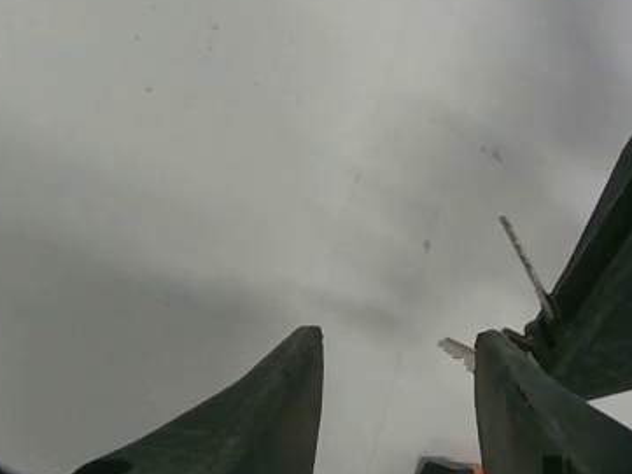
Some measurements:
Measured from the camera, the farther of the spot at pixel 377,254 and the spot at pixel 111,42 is the spot at pixel 377,254.
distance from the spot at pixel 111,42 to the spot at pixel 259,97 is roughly fifty-one millimetres
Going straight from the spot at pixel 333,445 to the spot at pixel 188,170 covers one hundred seventeen millimetres.
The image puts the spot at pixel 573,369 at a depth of one hundred sixty-four millimetres.
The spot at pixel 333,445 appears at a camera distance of two hundred sixty-one millimetres.
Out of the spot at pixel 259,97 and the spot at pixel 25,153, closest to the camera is the spot at pixel 25,153.
